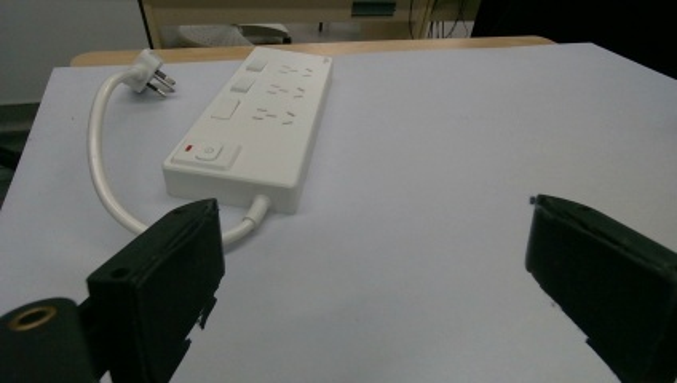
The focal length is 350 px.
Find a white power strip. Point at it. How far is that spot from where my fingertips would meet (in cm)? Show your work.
Where the fingertips would meet: pixel (368, 214), depth ≈ 11.4 cm
White power strip: pixel (238, 158), depth ≈ 23.1 cm
Forward = object depth − fingertip depth = 23.1 − 11.4 = 11.7 cm
Right of the fingertips ≈ -7.6 cm
Down from the fingertips ≈ -2.9 cm
Total distance = √(forward² + right² + down²) = √(11.7² + (-7.6)² + (-2.9)²) = 14.2 cm
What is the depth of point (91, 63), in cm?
40.3
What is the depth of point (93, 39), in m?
1.228
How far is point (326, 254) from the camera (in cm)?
21.1
